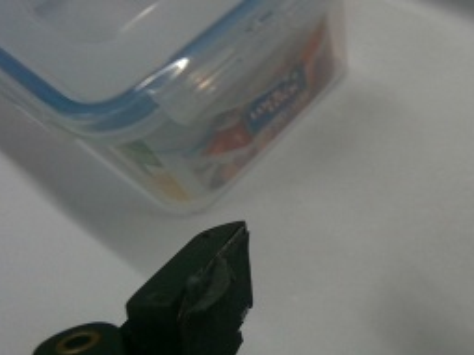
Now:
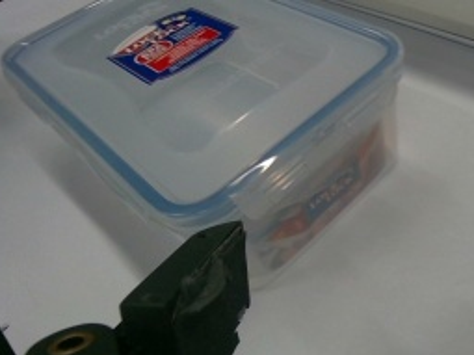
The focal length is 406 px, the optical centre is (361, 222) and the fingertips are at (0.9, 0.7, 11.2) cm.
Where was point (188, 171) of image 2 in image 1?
[94, 65]
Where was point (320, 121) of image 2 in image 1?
[254, 8]
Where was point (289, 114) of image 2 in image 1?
out of view
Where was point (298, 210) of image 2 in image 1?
[237, 120]
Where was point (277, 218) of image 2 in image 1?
[212, 127]
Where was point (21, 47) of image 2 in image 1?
out of view
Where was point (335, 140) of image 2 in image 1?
[274, 32]
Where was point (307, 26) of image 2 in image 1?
out of view
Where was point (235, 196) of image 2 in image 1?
[155, 92]
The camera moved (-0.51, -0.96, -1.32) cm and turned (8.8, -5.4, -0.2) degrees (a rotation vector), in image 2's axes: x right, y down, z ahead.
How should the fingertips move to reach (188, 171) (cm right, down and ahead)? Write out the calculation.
Match in image 1: (94, 65)
Lens distortion: small
Without the rotation = (94, 65) rotated by (-8.8, 5.4, 0.2) degrees = (156, 139)
Shift in x = 156 − 188 = -32 px
Pixels from centre = 156 − 361 = -205 px
Depth = (focal length × move right − pixels from centre × move ahead) / shift = (406 × (-0.51) − (-205) × (-1.32)) / (-32) = (-207.06 − 270.6) / (-32) = -477.66 / (-32) = 14.9 cm
Right of the camera = (x − centre x) × depth / focal length = (188 − 361) × 14.9 / 406 = -6.3 cm
Down from the camera = (y − centre y) × depth / focal length = (171 − 222) × 14.9 / 406 = -1.9 cm
From the fingertips = (right, down, depth) − fingertips = (-6.3, -1.9, 14.9) − (0.9, 0.7, 11.2) = (-7.2, -2.6, 3.7) cm
Between the fingers? no
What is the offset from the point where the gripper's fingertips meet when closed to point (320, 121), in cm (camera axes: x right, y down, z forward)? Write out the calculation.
Match in image 1: (254, 8)
Lens distortion: small
Without the rotation = (254, 8) rotated by (-8.8, 5.4, 0.2) degrees = (300, 85)
Shift in y = 85 − 121 = -36 px
Pixels from centre = 85 − 222 = -137 px
Depth = (focal length × move down − pixels from centre × move ahead) / shift = (406 × (-0.96) − (-137) × (-1.32)) / (-36) = (-389.76 − 180.84) / (-36) = -570.6 / (-36) = 15.9 cm
Right of the camera = (x − centre x) × depth / focal length = (320 − 361) × 15.9 / 406 = -1.6 cm
Down from the camera = (y − centre y) × depth / focal length = (121 − 222) × 15.9 / 406 = -4.0 cm
From the fingertips = (right, down, depth) − fingertips = (-1.6, -4.0, 15.9) − (0.9, 0.7, 11.2) = (-2.5, -4.7, 4.7) cm
Between the fingers? no
